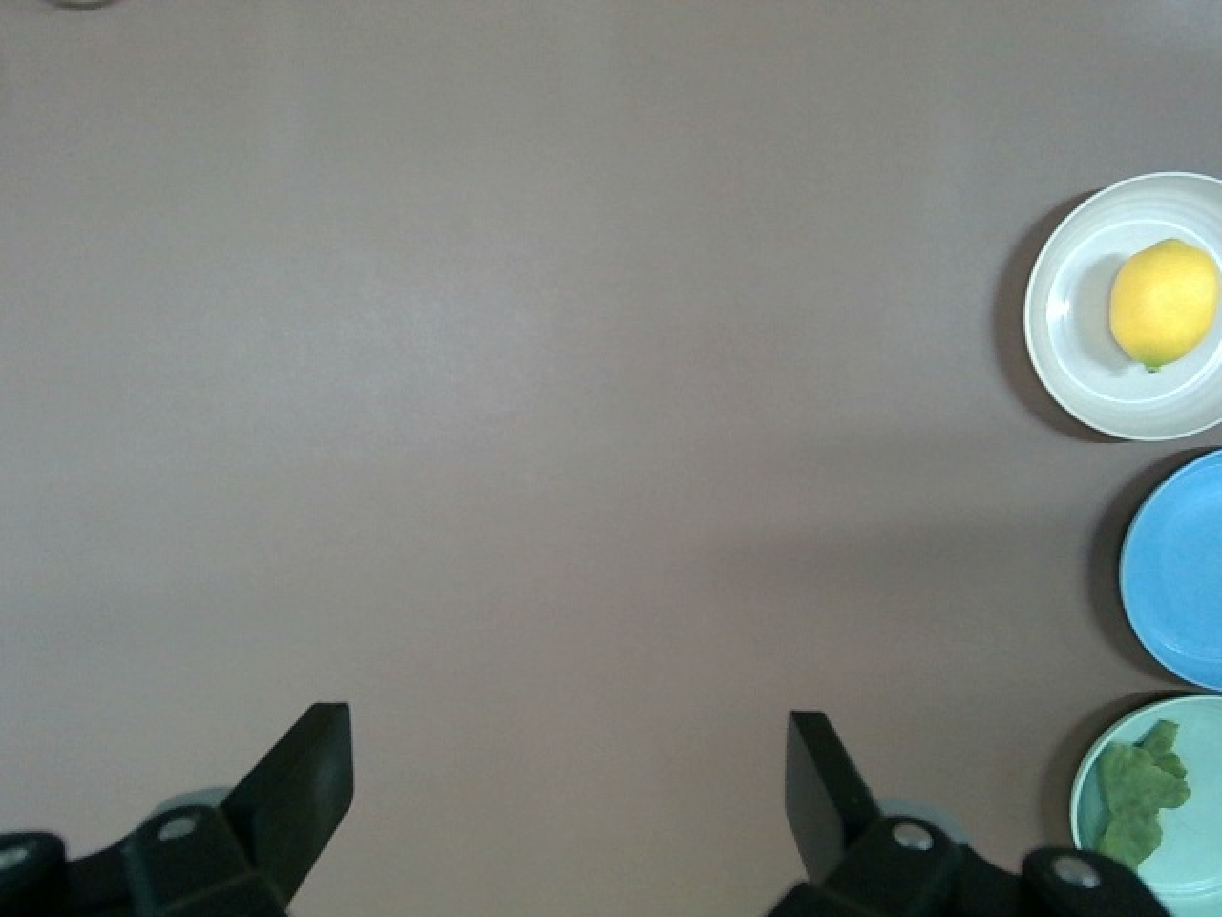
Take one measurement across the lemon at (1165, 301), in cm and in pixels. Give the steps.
Real size ≈ 7.9 cm
Edge pixels: (1139, 252), (1191, 350)
Apparent size = √((1191 − 1139)² + (350 − 252)²) = 111 px
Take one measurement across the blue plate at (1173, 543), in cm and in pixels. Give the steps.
Real size ≈ 15.3 cm
Edge pixels: (1170, 478), (1170, 669)
Apparent size = 669 − 478 = 191 px
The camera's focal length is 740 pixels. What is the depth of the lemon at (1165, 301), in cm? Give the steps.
Depth = focal length × real size ÷ apparent size = 740 × 7.9 ÷ 111 = 52.7 cm
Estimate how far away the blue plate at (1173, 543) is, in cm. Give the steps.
Depth = focal length × real size ÷ apparent size = 740 × 15.3 ÷ 191 = 59.3 cm
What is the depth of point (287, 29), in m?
0.576
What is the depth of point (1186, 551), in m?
0.580
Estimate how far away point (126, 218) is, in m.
0.597
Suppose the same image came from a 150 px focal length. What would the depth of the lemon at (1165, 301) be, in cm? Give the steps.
Depth = focal length × real size ÷ apparent size = 150 × 7.9 ÷ 111 = 10.7 cm
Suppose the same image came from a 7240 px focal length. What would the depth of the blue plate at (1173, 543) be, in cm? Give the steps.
Depth = focal length × real size ÷ apparent size = 7240 × 15.3 ÷ 191 = 580.0 cm
